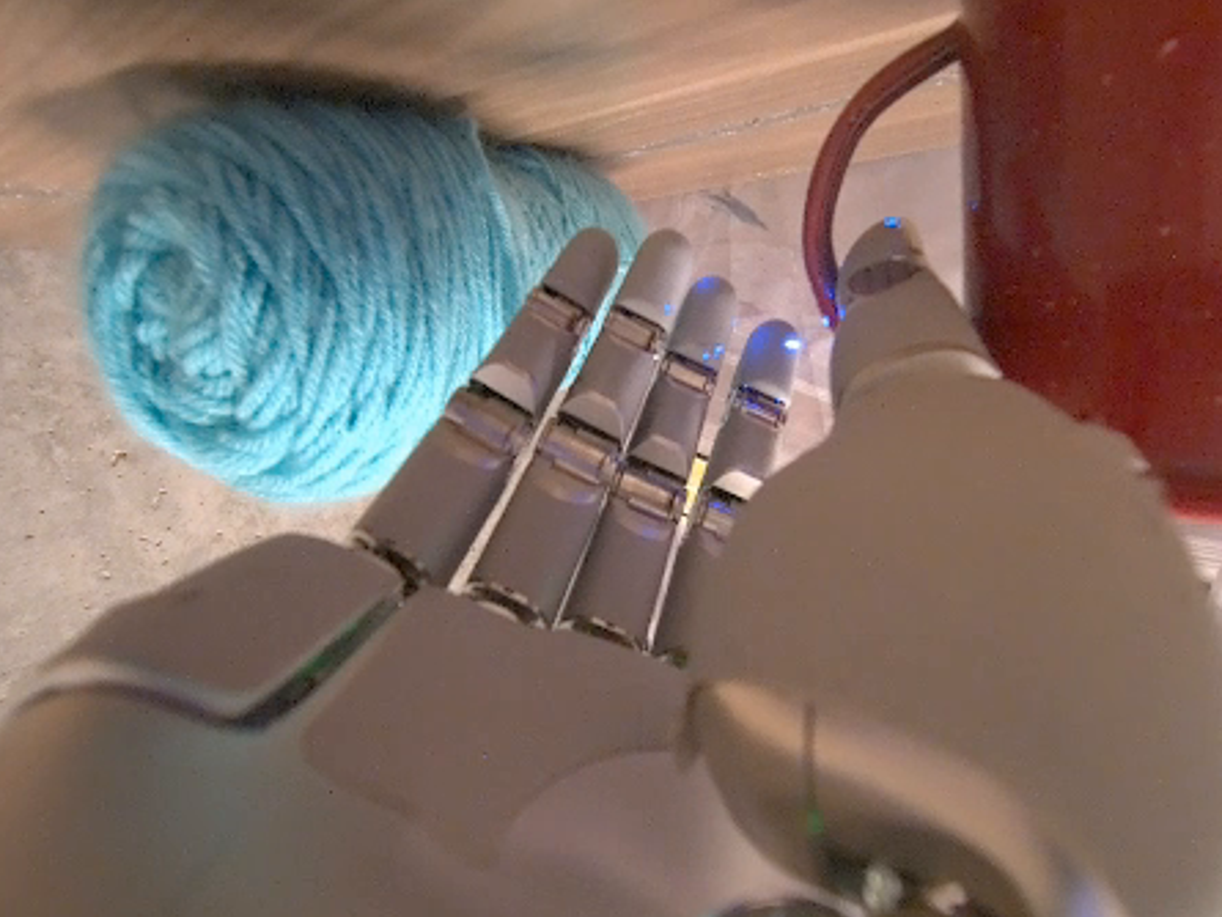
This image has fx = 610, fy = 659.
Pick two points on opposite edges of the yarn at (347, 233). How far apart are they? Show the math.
Real size ≈ 12.0 cm
Edge pixels: (132, 423), (473, 124)
Apparent size = √((473 - 132)² + (423 - 124)²) = 454 px
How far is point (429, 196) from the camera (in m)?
0.161
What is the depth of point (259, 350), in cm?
13.6
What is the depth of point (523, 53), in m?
0.149
